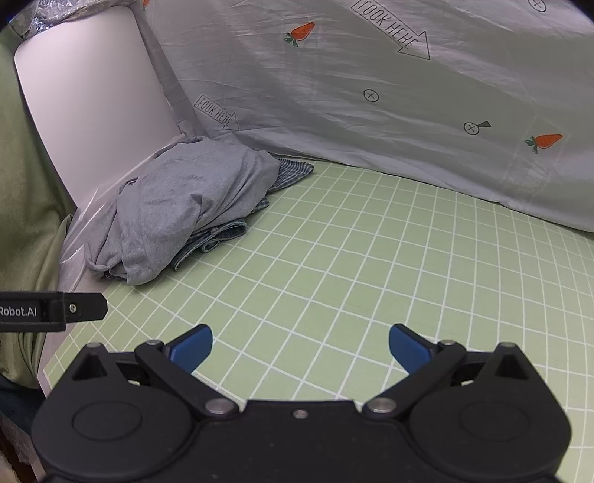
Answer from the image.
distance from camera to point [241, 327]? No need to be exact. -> I'd say 12 in.
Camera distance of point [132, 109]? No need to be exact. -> Roughly 23 in from the viewpoint.
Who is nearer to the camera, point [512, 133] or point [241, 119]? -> The nearer one is point [512, 133].
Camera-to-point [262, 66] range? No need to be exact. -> Maybe 19 in.
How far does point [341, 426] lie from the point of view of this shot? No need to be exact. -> Close to 2 in.
